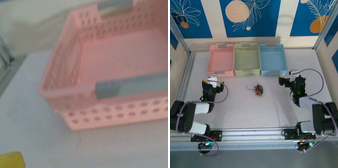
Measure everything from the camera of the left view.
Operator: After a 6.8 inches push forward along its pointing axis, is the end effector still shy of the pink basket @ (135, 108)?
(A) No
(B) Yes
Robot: (A) No
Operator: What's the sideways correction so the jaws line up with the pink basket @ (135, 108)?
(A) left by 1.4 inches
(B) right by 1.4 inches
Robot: (B) right by 1.4 inches
